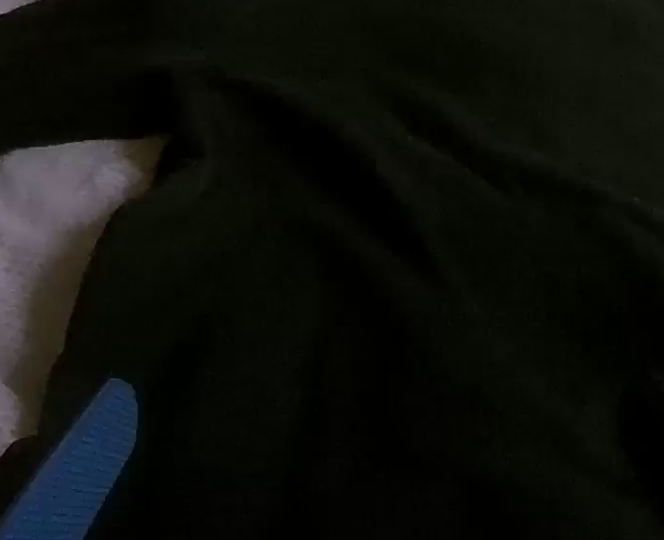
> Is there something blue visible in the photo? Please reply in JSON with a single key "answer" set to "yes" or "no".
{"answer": "yes"}
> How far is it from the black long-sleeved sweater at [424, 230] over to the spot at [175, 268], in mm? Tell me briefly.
Estimated: 89 mm.
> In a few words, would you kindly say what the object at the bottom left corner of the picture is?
A blue ridged gripper finger
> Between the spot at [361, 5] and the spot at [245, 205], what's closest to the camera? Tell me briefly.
The spot at [245, 205].
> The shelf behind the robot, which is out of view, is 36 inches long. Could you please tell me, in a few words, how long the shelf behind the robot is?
36 inches
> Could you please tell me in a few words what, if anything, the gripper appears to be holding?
Nothing that can be seen
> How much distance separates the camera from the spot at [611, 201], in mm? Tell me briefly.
Close to 229 mm.
